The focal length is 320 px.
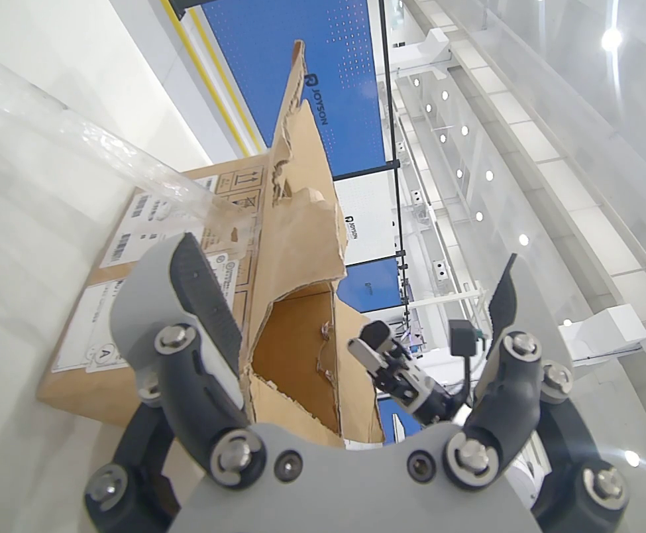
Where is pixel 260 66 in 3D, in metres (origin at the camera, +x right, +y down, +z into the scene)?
(-0.410, -1.295, 1.988)

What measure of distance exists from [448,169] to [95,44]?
8.309 meters

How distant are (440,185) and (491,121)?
5.924ft

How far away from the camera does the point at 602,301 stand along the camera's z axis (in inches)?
179.26

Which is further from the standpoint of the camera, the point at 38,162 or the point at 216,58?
the point at 216,58

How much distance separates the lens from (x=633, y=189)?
411.6 cm

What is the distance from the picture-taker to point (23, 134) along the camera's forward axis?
25.8 cm

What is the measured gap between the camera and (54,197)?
0.913 feet

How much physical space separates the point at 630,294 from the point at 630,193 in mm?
1599

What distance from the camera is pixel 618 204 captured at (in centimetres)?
439.2

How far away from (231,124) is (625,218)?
228.31 inches

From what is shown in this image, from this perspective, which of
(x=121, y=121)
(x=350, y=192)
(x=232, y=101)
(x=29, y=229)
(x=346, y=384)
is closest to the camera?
(x=29, y=229)

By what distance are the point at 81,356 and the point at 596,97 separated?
6819 mm

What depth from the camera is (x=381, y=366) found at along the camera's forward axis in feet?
1.321

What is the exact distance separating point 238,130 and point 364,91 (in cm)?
94.8

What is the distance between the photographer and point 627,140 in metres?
4.075

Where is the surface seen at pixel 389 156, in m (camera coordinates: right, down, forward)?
(0.591, -0.979, 2.726)

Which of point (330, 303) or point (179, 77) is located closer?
point (330, 303)

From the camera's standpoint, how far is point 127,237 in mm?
316

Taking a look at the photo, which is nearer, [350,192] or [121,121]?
[121,121]

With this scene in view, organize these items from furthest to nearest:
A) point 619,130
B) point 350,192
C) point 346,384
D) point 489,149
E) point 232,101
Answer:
point 489,149 → point 619,130 → point 350,192 → point 232,101 → point 346,384

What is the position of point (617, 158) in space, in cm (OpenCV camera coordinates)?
(461.8, -168.9, 427.1)

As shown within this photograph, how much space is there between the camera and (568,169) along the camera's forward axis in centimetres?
497.7
